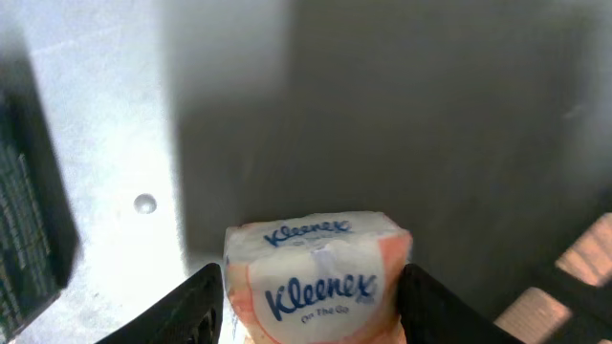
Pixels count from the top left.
depth to the dark green package (inches):
3
fingertip-to-dark green package lateral offset (inches; positive means left):
+3
